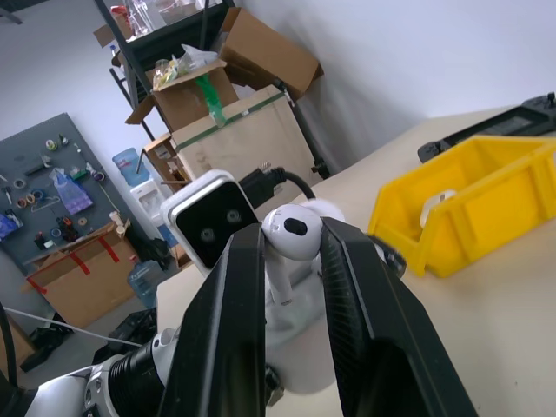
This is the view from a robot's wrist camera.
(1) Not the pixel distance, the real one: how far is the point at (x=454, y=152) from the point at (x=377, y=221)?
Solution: 14 cm
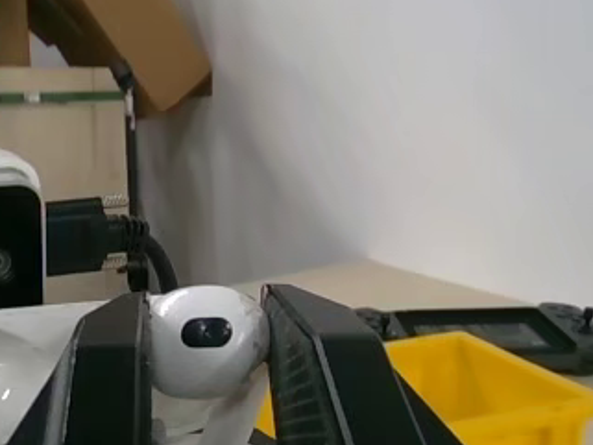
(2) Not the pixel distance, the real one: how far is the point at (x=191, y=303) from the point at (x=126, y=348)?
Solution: 2 cm
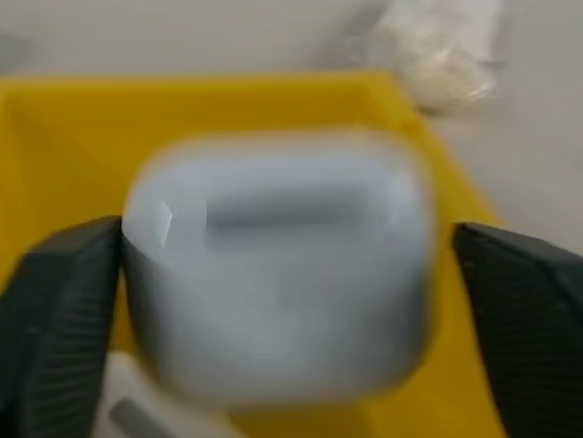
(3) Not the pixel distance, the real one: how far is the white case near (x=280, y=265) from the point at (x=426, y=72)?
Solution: 30 cm
